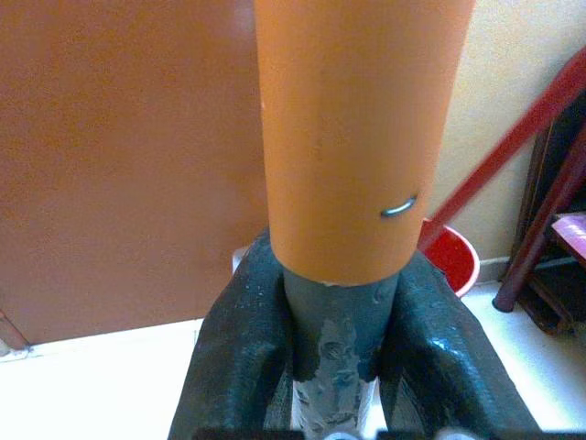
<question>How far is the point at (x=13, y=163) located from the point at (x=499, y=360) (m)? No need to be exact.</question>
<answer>0.80</answer>
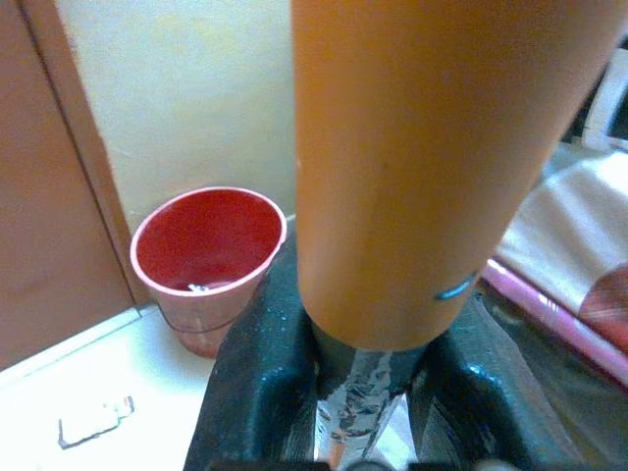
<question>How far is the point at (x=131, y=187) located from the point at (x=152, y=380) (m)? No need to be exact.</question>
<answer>0.40</answer>
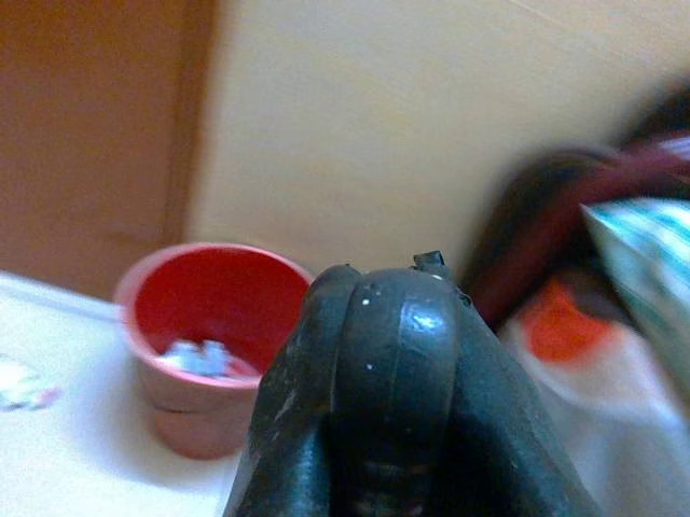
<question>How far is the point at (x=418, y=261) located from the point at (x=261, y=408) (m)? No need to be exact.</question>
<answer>0.04</answer>
